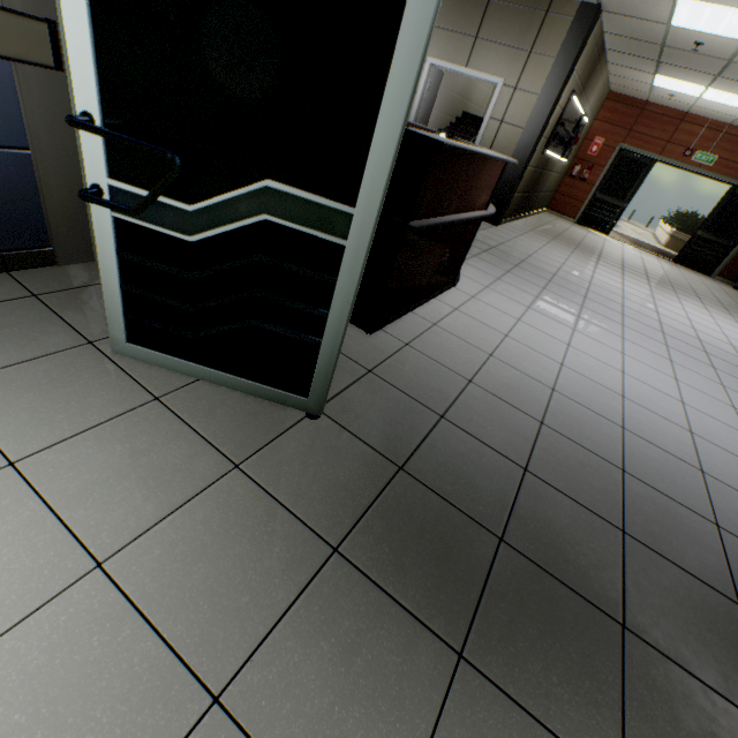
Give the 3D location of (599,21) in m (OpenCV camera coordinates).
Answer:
(3.69, -5.58, 5.92)

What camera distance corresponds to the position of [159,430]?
1.49m

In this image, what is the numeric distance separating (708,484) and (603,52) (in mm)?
8946

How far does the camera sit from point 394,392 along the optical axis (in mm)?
2121

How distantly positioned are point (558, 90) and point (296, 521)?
7.74 m

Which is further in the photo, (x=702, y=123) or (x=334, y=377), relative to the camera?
(x=702, y=123)

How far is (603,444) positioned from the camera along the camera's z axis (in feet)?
7.55

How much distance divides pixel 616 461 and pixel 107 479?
100 inches

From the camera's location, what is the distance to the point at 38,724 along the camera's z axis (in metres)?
0.81

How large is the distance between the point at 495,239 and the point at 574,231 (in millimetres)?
5530

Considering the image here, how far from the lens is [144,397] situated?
160 cm

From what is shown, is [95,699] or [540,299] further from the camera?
[540,299]

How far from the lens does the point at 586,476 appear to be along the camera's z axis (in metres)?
2.01

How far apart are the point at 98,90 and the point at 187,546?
1460mm

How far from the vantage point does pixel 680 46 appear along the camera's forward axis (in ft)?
19.3

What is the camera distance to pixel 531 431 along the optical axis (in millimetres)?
2191

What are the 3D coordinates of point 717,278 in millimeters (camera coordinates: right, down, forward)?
(9911, -2572, 10484)

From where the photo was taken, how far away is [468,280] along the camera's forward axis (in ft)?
13.5

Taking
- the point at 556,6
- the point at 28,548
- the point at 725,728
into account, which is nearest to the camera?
the point at 28,548

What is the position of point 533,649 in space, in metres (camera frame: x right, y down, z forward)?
(0.55, 0.93, 1.22)

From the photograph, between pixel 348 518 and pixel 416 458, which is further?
pixel 416 458

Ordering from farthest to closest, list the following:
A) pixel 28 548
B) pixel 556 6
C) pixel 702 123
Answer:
1. pixel 702 123
2. pixel 556 6
3. pixel 28 548

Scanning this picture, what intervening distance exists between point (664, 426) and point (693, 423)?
1.29 ft
